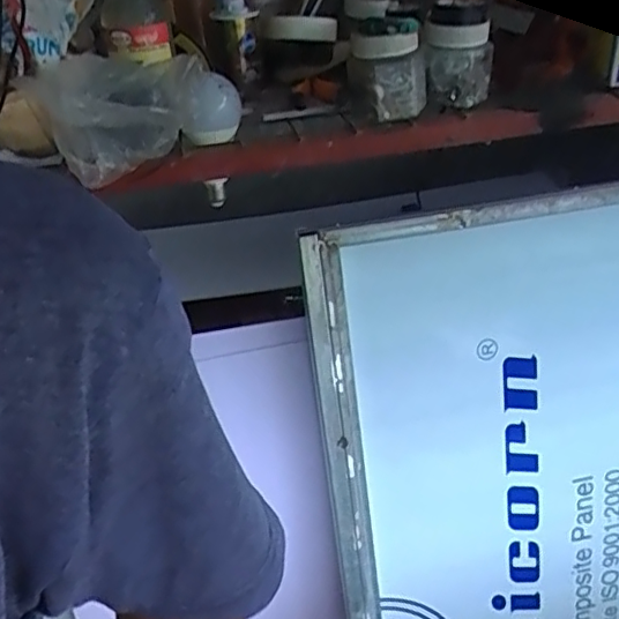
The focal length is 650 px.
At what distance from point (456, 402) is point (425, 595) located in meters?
0.29

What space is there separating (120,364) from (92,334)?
0.02m

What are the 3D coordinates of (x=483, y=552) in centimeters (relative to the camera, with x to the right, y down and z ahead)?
(23.0, 32.2, 85.3)

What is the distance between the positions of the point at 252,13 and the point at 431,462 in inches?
22.98

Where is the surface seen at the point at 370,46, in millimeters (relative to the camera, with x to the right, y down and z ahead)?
(57, -247, 607)

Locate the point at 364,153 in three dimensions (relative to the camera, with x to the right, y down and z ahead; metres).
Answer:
(0.054, -0.155, 0.640)

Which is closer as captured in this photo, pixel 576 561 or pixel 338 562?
pixel 338 562

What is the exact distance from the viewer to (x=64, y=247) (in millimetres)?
180

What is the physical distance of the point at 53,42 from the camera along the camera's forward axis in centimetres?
58.1

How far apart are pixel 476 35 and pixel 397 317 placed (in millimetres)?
304

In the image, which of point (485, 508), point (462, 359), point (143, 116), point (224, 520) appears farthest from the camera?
point (485, 508)

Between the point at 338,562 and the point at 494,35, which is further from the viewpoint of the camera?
the point at 338,562

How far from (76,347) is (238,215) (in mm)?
510

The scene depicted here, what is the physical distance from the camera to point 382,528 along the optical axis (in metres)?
0.90

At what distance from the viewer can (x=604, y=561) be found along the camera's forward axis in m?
0.86

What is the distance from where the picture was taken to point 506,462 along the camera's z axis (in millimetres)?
799

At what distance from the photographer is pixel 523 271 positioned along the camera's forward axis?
66.3 centimetres

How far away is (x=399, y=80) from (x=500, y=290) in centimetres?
24.0

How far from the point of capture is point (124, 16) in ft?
2.08

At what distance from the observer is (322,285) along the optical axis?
25.67 inches

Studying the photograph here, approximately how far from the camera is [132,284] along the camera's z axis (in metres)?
0.19

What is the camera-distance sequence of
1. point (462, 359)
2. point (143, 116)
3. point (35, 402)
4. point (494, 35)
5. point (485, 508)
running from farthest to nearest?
point (485, 508) > point (462, 359) > point (494, 35) > point (143, 116) > point (35, 402)

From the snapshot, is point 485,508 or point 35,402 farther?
point 485,508
